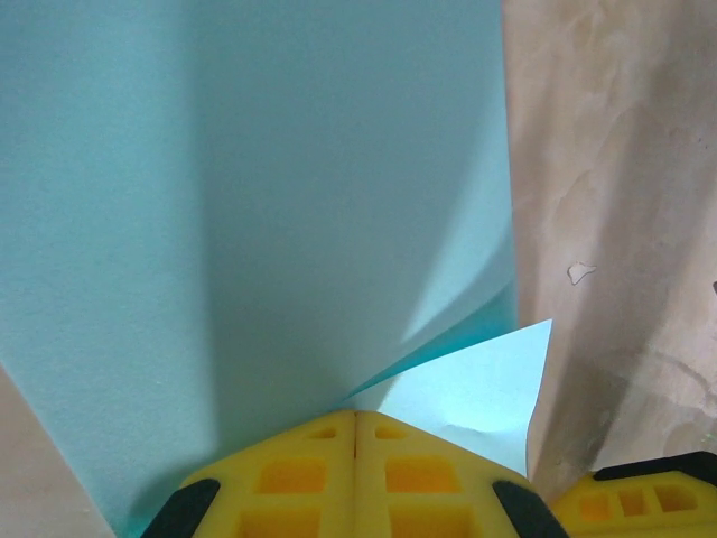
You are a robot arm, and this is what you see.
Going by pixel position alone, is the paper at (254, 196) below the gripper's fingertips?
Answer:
No.
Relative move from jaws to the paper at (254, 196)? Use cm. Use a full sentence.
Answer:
To bring the fingertips to the paper at (254, 196), the gripper must move 2 cm to the left, 5 cm up and 0 cm forward.
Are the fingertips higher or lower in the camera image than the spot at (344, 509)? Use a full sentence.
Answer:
In the camera image, the fingertips appear higher than the spot at (344, 509).
